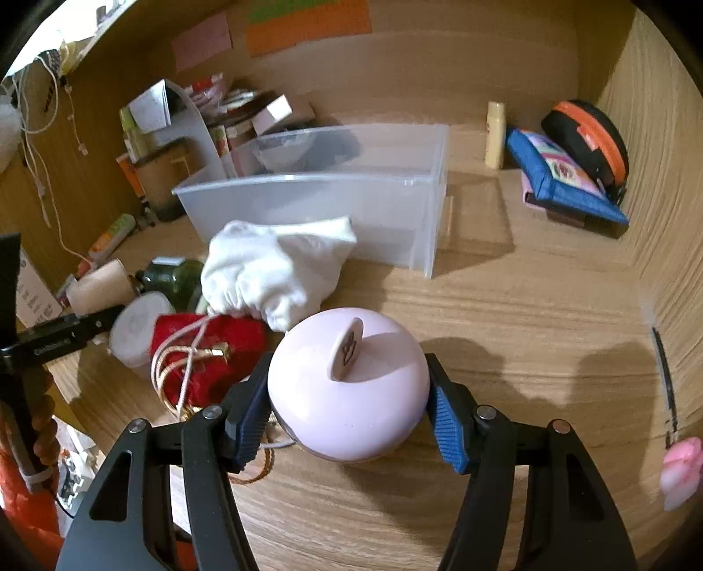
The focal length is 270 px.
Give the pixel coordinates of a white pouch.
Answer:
[273,268]

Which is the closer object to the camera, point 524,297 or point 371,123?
point 524,297

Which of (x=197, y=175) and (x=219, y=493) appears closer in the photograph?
(x=219, y=493)

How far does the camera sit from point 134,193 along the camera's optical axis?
386 mm

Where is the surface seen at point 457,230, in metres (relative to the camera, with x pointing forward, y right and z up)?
(0.227, 0.100, 0.056)

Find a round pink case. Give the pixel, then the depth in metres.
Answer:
(347,391), 0.082 metres

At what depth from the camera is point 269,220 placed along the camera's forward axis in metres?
0.214

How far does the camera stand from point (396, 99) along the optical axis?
0.325 m

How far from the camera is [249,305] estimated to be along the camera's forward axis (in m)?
0.144

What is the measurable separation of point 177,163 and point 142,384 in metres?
0.303

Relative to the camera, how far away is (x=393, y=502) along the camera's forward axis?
9.5cm

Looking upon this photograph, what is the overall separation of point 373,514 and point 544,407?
10.5 centimetres

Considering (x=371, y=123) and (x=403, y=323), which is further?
(x=371, y=123)

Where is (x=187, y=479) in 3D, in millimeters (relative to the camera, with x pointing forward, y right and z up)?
(45, -38, -45)

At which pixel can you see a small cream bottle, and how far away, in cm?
(494, 132), 27.9 cm

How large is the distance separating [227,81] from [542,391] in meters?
0.535

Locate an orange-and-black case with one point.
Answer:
(589, 136)

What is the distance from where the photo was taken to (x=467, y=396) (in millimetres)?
84

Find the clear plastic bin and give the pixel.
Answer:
[334,207]

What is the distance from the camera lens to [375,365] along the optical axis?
8.9 cm

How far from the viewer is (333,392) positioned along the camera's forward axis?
0.082 metres

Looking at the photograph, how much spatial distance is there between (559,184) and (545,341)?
15.8 centimetres

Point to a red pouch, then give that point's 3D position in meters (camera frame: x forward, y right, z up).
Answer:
(211,360), at (0.132, -0.074, -0.037)
